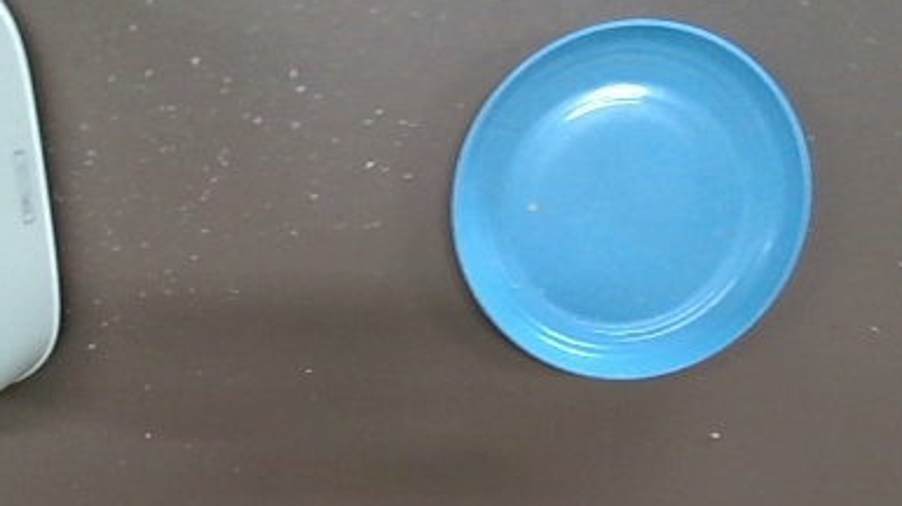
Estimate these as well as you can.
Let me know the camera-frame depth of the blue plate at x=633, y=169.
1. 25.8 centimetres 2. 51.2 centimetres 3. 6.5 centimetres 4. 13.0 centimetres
2
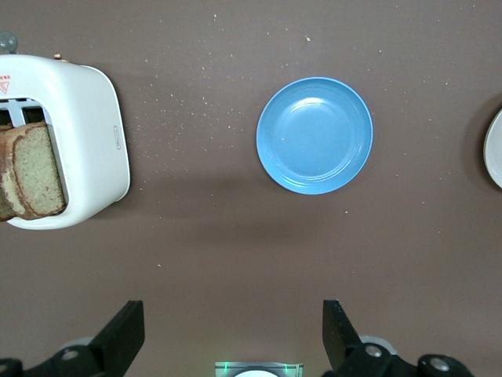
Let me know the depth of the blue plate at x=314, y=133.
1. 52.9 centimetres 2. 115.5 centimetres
1
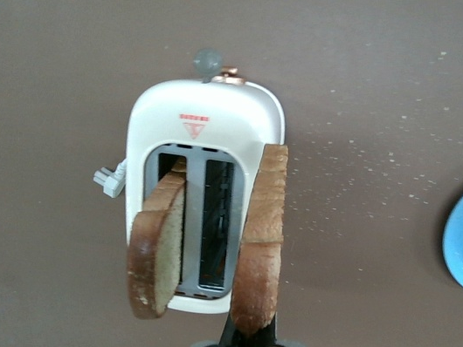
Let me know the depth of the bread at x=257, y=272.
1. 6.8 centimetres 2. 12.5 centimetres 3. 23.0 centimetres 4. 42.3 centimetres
2
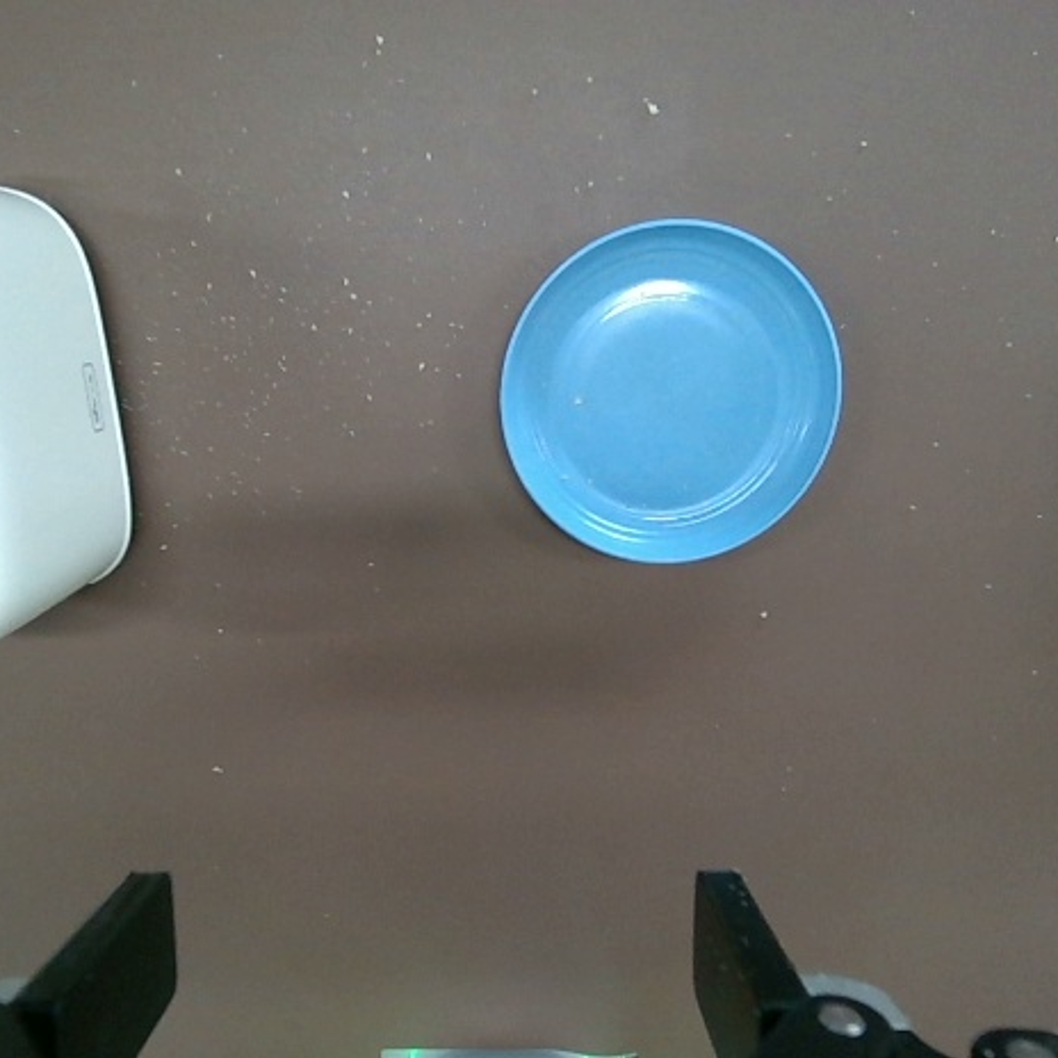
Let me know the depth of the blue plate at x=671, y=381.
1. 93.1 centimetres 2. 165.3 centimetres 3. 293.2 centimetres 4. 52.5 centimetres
4
